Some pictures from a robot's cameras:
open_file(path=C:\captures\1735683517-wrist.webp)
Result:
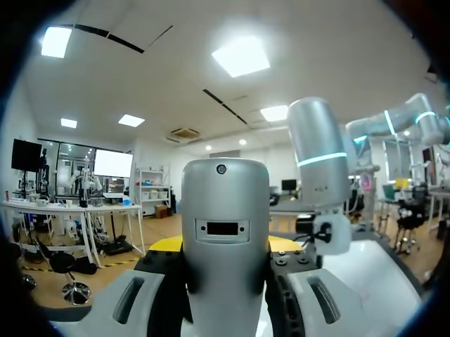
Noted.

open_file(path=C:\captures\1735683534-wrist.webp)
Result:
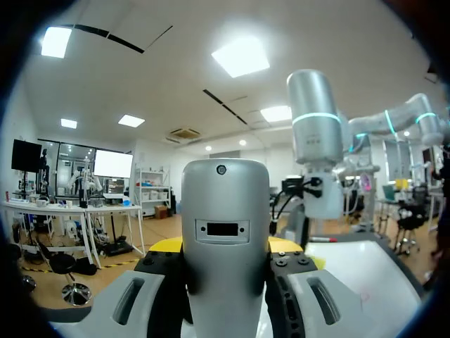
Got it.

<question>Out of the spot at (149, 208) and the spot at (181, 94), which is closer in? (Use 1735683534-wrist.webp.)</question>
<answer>the spot at (181, 94)</answer>
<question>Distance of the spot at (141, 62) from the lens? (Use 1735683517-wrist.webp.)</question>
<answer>1.36 metres</answer>
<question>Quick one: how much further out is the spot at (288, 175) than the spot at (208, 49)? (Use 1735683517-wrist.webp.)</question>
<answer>3.44 metres</answer>
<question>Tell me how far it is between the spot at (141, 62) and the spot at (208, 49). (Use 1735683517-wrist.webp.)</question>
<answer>0.95 metres</answer>
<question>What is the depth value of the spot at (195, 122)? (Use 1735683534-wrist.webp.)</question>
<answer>3.56 metres</answer>
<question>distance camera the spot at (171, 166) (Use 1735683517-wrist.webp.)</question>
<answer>5.14 metres</answer>
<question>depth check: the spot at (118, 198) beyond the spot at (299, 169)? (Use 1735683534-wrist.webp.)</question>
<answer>no</answer>
